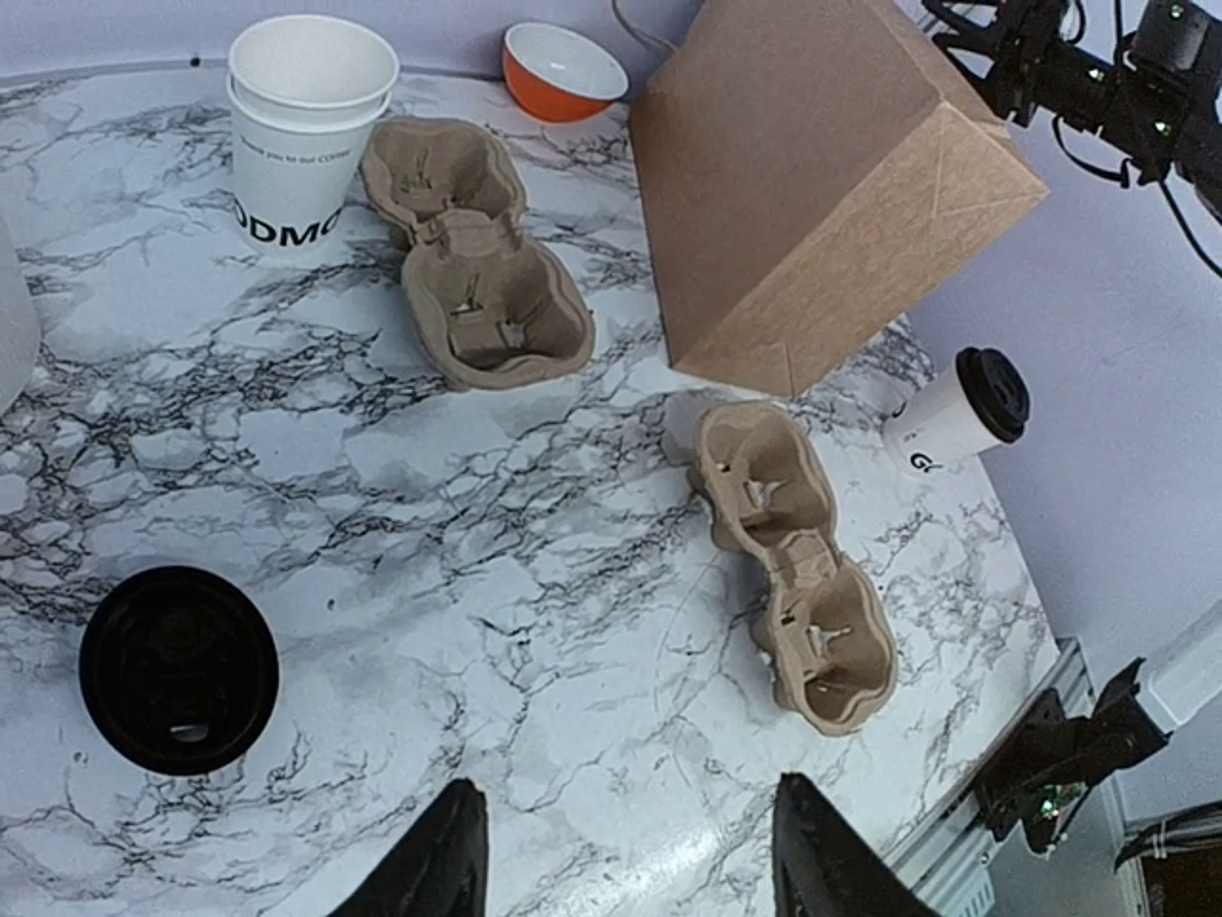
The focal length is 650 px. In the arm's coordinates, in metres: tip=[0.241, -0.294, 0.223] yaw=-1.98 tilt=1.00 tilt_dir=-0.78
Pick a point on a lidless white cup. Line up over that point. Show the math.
Lidless white cup: pixel (312, 77)
Where the gripper would land: (398, 777)
Offset right in the image: about -0.123 m
Offset up in the image: about 0.316 m
Image right, in the arm's axes = (cos(yaw), sin(yaw)) = (cos(-1.98), sin(-1.98)) = (-0.398, -0.917)
Image up, in the arm's axes = (-sin(yaw), cos(yaw)) = (0.917, -0.398)
Move = offset right * image right + offset up * image up = -0.123 * (-0.398, -0.917) + 0.316 * (0.917, -0.398) = (0.339, -0.013) m
Goal = tip + move = (0.241, -0.294) + (0.339, -0.013) = (0.580, -0.307) m
Length of the move = sqrt(0.339^2 + (-0.013)^2) = 0.339 m
Lined up before the move (within 0.02 m)? 0.339 >= 0.02, so no
